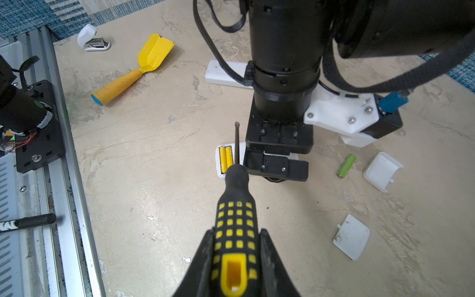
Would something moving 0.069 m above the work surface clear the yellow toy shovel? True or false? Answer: True
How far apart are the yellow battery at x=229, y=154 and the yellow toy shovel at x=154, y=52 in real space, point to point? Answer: About 0.302 m
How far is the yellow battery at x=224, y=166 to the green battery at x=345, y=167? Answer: About 0.194 m
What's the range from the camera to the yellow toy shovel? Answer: About 0.389 m
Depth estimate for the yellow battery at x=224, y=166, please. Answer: About 0.268 m
